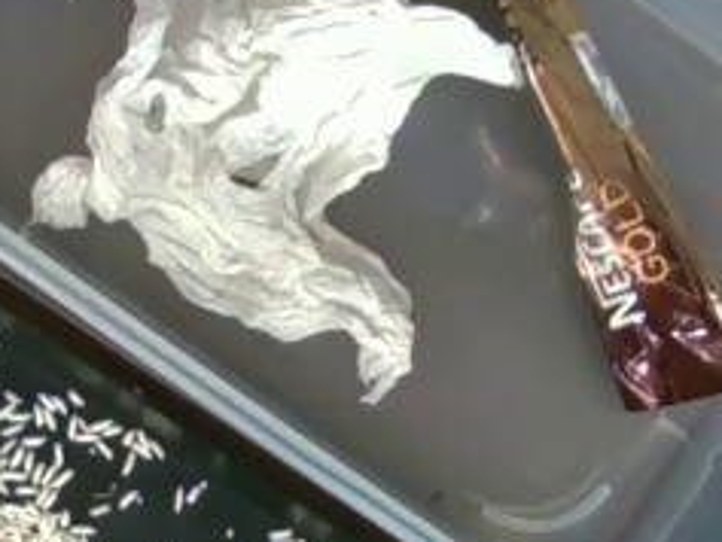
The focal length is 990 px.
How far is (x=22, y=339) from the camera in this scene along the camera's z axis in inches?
10.75

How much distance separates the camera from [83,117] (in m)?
0.28

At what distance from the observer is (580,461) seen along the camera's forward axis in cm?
28.9

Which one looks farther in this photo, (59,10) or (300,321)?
(59,10)

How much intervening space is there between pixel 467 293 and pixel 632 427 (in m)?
0.06

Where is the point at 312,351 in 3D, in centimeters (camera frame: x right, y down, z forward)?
(-1.4, 2.3, 28.0)

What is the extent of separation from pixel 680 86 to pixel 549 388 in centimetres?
10.2

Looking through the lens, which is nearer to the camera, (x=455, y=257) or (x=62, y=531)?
(x=62, y=531)

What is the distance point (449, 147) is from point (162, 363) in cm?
14.0

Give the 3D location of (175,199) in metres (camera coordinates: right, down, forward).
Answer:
(-0.048, -0.018, 0.255)

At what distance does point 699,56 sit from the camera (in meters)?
0.31

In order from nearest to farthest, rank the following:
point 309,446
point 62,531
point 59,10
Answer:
point 309,446 < point 62,531 < point 59,10

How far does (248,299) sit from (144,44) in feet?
0.23

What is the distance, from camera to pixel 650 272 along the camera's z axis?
273 millimetres

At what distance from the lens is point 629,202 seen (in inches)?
10.73

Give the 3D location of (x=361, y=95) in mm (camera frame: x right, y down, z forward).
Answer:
(0, -44, 255)

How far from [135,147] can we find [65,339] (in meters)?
0.06

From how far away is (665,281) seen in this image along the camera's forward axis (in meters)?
0.27

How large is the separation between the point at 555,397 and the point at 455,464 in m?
0.04

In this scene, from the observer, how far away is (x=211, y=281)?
26.6 cm

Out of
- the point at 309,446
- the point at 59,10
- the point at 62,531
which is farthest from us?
the point at 59,10

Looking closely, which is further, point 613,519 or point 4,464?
point 613,519

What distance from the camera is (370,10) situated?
247 millimetres
